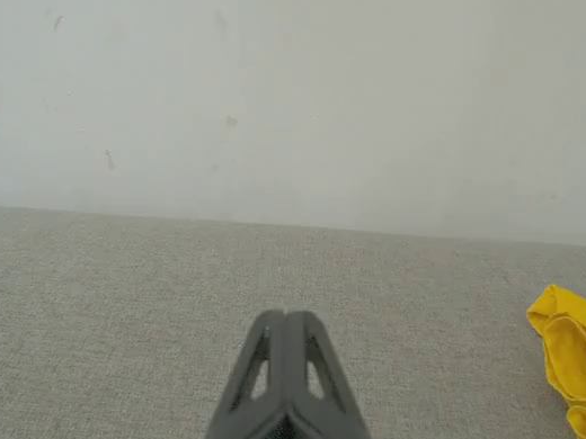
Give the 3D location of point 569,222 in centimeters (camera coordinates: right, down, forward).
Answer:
(27.2, 0.3, 55.0)

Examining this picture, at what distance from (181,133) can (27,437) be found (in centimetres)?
35.3

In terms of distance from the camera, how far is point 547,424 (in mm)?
258

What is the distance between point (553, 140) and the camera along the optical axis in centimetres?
51.4

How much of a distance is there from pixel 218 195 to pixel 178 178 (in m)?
0.042

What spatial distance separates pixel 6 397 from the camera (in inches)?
9.84

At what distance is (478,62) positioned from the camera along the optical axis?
0.487m

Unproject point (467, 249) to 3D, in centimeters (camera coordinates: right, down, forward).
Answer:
(13.2, 2.3, 42.3)

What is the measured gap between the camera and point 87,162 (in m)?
0.560

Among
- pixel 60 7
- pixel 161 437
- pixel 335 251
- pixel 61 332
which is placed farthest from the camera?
pixel 60 7

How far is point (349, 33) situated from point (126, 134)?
0.230 m

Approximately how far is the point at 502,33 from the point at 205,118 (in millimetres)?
269

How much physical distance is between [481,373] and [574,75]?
317 millimetres

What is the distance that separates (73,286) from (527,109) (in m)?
0.405

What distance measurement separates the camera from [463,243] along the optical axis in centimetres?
43.5

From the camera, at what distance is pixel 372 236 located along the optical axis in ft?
1.411

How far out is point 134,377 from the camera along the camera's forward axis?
0.267m

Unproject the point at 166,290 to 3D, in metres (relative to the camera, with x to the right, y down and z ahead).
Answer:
(-0.078, 0.044, 0.338)

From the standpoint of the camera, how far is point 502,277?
0.383 m

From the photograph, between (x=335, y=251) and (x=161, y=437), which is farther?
(x=335, y=251)

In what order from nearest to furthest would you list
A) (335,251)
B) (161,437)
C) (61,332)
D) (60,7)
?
(161,437), (61,332), (335,251), (60,7)

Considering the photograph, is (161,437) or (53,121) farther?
(53,121)

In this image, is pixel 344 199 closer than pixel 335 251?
No
